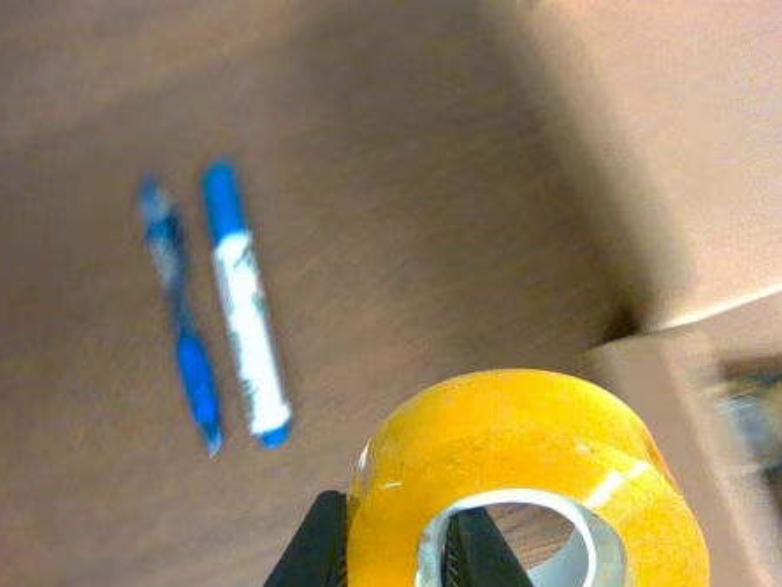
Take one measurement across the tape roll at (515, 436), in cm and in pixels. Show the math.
Actual span ~ 4.6 cm
Edges: (352, 500), (682, 500)
Apparent span = 682 - 352 = 330 px
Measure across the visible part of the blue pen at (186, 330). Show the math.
Actual span ~ 14.8 cm
Edges: (148, 175), (216, 450)
Apparent span = sqrt((216 - 148)**2 + (450 - 175)**2) = 283 px
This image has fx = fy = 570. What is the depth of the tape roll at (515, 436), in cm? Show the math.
Distance from the camera = focal length * actual span / apparent span = 570 * 4.6 / 330 = 7.9 cm
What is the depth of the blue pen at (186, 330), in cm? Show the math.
Distance from the camera = focal length * actual span / apparent span = 570 * 14.8 / 283 = 29.8 cm
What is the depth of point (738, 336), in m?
0.26
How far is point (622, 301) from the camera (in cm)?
26.4
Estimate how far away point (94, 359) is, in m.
0.30
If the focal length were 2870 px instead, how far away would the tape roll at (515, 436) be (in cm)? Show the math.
Distance from the camera = focal length * actual span / apparent span = 2870 * 4.6 / 330 = 40.0 cm
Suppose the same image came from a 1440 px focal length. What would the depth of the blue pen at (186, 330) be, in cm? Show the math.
Distance from the camera = focal length * actual span / apparent span = 1440 * 14.8 / 283 = 75.3 cm
